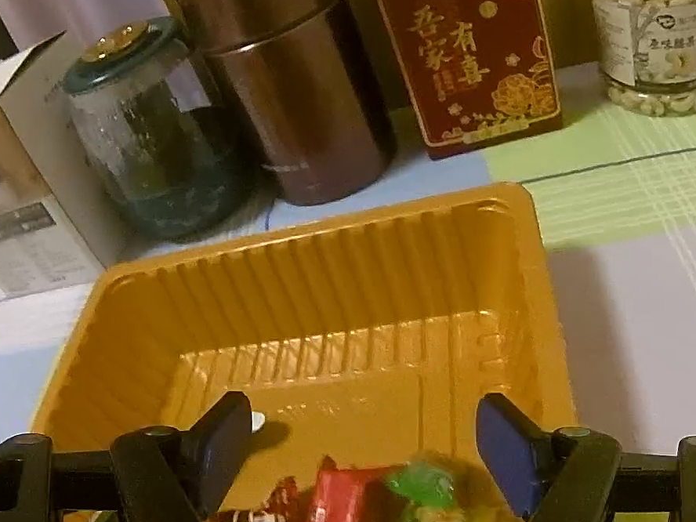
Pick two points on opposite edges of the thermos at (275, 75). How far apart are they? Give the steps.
Actual size ~ 10.7 cm
Endpoints: (223, 96), (361, 41)
Size in pixels = sqrt((361 - 223)**2 + (96 - 41)**2) = 149 px
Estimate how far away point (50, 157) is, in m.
0.406
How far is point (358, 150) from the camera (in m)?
0.430
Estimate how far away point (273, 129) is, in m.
0.412
